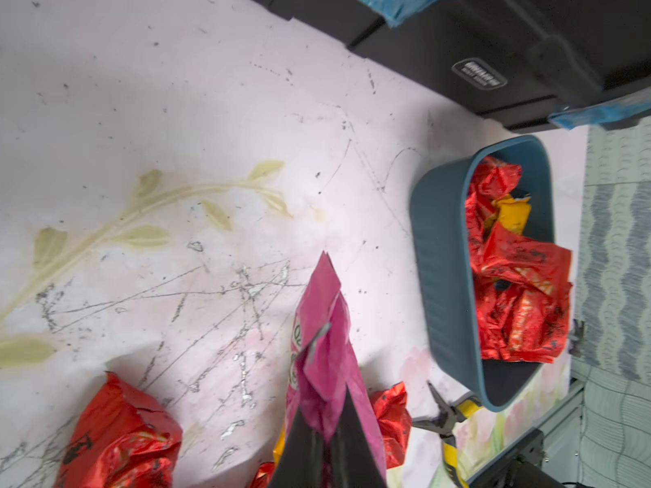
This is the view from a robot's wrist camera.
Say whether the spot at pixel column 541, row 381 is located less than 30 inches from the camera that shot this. Yep
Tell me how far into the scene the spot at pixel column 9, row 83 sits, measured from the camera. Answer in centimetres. 13.1
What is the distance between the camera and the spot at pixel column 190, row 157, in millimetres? 175
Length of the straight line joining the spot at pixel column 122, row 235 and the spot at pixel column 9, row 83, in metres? 0.083
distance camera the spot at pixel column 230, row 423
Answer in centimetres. 20.4
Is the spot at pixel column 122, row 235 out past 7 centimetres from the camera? Yep
